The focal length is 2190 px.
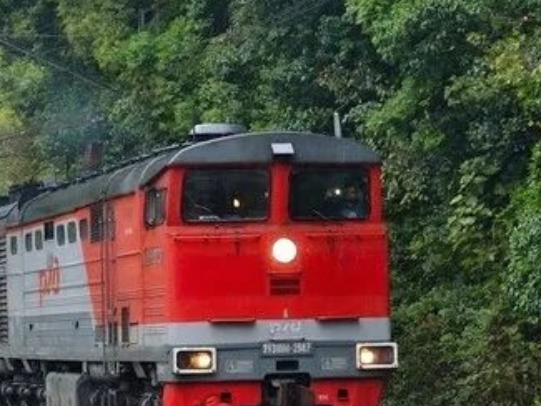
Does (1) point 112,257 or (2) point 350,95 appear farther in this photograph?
(2) point 350,95

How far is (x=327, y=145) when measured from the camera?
901 inches

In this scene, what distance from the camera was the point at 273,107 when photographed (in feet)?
101

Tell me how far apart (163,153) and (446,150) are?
5.51 meters

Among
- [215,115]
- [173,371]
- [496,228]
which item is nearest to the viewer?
[173,371]

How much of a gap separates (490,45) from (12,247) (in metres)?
8.06

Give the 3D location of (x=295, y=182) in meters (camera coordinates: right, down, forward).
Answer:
(0.26, -0.21, 22.60)

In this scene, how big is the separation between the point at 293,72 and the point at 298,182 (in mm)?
7649

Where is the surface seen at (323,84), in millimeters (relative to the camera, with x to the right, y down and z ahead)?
(720, -1615, 29881)

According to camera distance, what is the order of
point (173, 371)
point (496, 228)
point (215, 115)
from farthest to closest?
1. point (215, 115)
2. point (496, 228)
3. point (173, 371)

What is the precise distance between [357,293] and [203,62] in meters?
12.3

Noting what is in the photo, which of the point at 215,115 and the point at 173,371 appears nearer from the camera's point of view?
the point at 173,371

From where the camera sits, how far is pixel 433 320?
27.0 metres

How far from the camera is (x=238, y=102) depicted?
105ft

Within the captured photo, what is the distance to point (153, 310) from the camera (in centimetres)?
2236

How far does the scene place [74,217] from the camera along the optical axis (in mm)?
25651

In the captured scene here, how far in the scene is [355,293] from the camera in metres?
22.6

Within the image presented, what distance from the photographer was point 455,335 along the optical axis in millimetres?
26681

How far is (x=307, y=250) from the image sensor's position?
22.4m

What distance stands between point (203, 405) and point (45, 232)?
5.76 m

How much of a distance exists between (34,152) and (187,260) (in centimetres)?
2960

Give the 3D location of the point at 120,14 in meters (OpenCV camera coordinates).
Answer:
(-2.78, -3.52, 40.72)

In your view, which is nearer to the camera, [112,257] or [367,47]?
[112,257]
